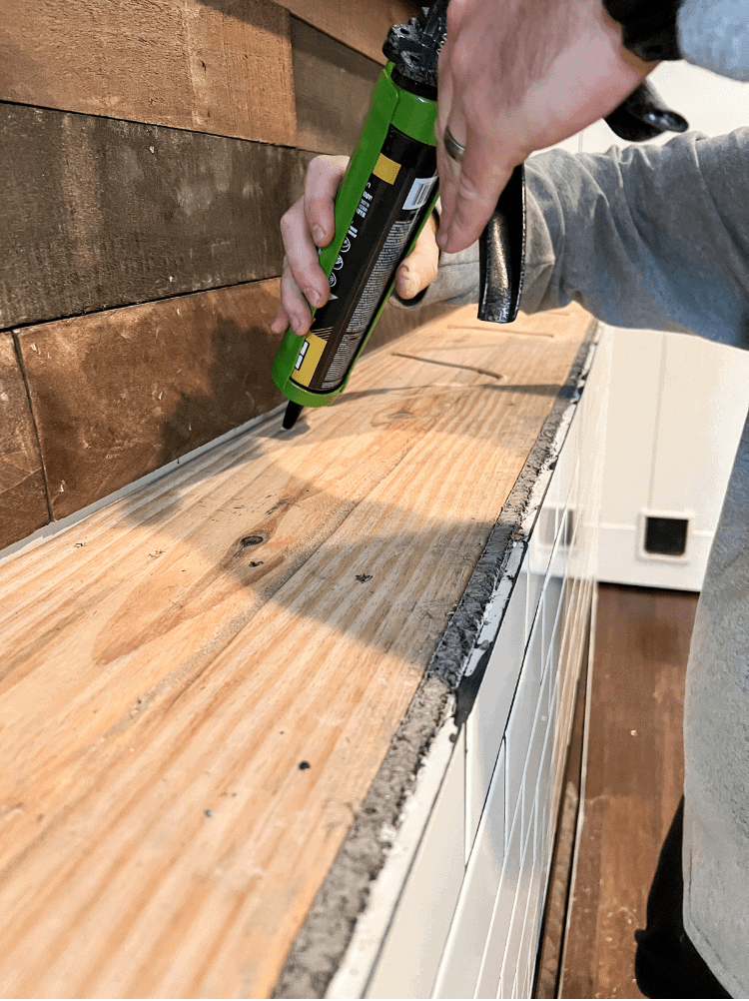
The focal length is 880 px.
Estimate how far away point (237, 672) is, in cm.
38.0
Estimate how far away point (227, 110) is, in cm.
58.5
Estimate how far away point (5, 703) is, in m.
0.368
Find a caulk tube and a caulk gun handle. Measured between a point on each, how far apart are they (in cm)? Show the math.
Caulk tube: pixel (366, 242), depth: about 54.3 cm
Caulk gun handle: pixel (504, 254), depth: about 55.2 cm
Gap in the image plane: about 8.7 cm
Depth gap = 55.2 - 54.3 = 0.9 cm
Distance = sqrt(gap in the image plane^2 + depth gap^2) = sqrt(8.7^2 + 0.9^2) = 8.7 cm
